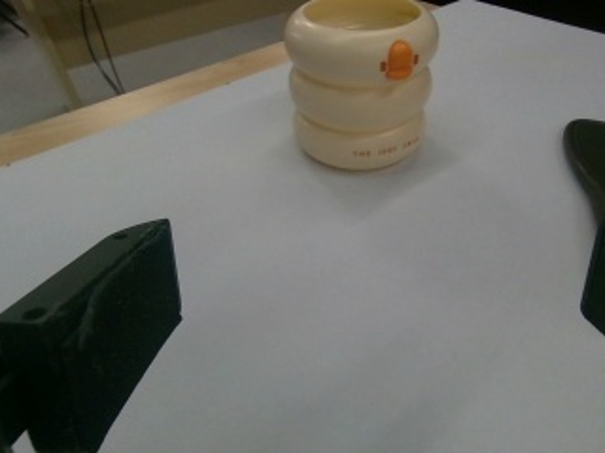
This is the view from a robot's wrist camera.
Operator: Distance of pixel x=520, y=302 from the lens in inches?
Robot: 8.5
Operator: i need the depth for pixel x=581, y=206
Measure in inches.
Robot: 10.3
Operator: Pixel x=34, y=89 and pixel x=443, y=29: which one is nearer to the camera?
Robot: pixel x=443, y=29
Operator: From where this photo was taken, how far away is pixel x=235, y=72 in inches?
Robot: 19.2
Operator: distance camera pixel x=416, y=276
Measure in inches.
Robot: 9.2
